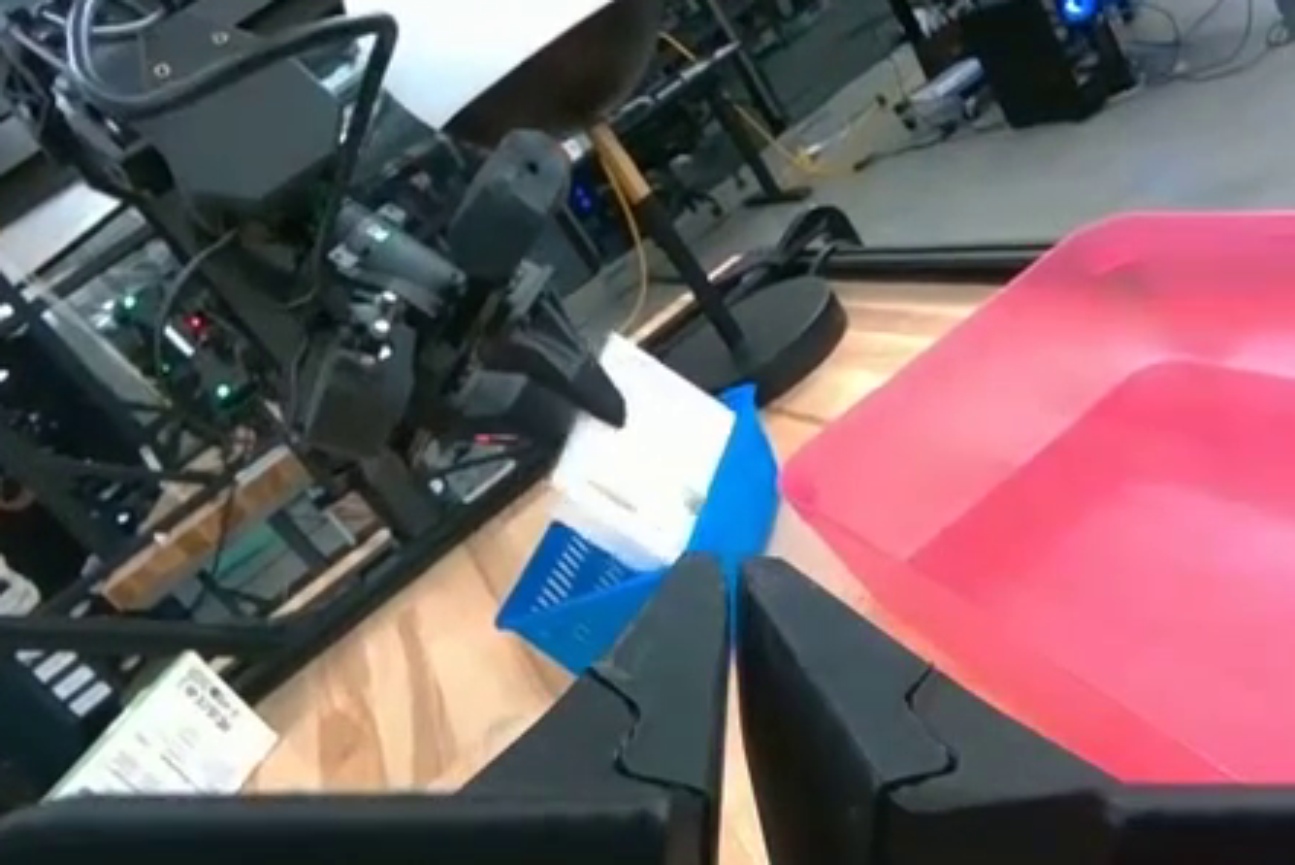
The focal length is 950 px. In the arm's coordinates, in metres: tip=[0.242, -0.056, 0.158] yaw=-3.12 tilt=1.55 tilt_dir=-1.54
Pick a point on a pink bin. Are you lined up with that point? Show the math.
Pink bin: pixel (1220, 531)
Where the gripper would land if lowered straight down: below the image
Offset right in the image ≈ 0.096 m
Offset up in the image ≈ 0.187 m
Image right, in the arm's axes = (cos(yaw), sin(yaw)) = (cos(-3.12), sin(-3.12)) = (-1.000, -0.022)
Image up, in the arm's axes = (-sin(yaw), cos(yaw)) = (0.022, -1.000)
Move = offset right × image right + offset up × image up = 0.096 × (-1.000, -0.022) + 0.187 × (0.022, -1.000) = (-0.092, -0.189) m
New position = tip + move = (0.242, -0.056) + (-0.092, -0.189) = (0.150, -0.245) m
Length of the move = √((-0.092)² + (-0.189)²) = 0.210 m
Lined up (within 0.02 m)? 0.210 ≥ 0.02, so no
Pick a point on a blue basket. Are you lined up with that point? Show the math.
Blue basket: pixel (566, 618)
Where the gripper would land if lowered straight down: below the image
Offset right in the image ≈ -0.141 m
Offset up in the image ≈ 0.273 m
Image right, in the arm's axes = (cos(yaw), sin(yaw)) = (cos(-3.12), sin(-3.12)) = (-1.000, -0.022)
Image up, in the arm's axes = (-sin(yaw), cos(yaw)) = (0.022, -1.000)
Move = offset right × image right + offset up × image up = -0.141 × (-1.000, -0.022) + 0.273 × (0.022, -1.000) = (0.147, -0.270) m
New position = tip + move = (0.242, -0.056) + (0.147, -0.270) = (0.389, -0.326) m
Length of the move = √(0.147² + (-0.270)²) = 0.307 m
Lined up (within 0.02 m)? 0.307 ≥ 0.02, so no
